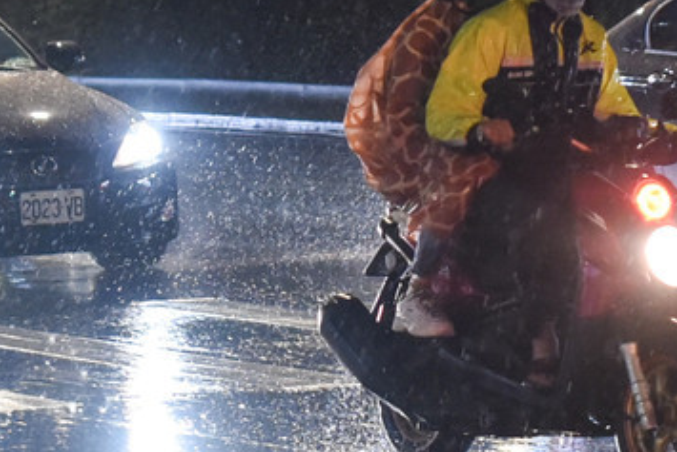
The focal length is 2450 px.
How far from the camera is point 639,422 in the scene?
23.6ft

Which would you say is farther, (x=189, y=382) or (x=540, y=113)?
(x=189, y=382)

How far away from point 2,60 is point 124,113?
1.10m

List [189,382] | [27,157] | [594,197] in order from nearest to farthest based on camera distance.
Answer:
[594,197] < [189,382] < [27,157]

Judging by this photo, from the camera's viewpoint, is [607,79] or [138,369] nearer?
[607,79]

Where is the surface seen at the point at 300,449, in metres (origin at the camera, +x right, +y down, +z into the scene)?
(-0.13, 0.76, 8.32)

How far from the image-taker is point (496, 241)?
23.8 feet

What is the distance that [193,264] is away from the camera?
548 inches

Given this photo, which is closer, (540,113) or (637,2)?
(540,113)

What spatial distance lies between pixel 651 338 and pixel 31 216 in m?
6.14

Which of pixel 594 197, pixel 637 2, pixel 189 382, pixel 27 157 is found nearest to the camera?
pixel 594 197

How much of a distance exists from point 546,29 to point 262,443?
1908 mm

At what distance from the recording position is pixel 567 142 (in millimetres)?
7143

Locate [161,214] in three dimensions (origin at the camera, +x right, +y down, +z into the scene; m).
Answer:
(-0.97, -0.06, 13.40)

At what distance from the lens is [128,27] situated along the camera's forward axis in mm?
31137

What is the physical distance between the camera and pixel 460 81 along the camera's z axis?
23.8 ft

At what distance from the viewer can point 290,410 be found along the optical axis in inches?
358

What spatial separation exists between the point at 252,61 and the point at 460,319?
862 inches

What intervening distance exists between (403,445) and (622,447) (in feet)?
3.19

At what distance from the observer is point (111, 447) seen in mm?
8401

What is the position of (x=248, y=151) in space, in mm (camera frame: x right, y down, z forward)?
(-798, -662, 21890)

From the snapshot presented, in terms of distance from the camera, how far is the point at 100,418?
8.96m

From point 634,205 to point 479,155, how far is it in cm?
54
